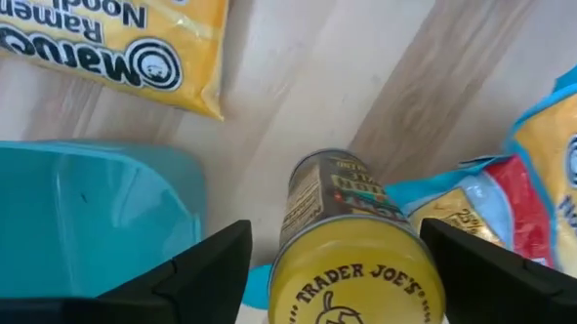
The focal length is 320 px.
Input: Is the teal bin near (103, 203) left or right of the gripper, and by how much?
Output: 13.1 cm left
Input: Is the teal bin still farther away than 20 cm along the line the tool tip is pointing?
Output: No
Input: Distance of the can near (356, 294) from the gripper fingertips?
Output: About 3.4 cm
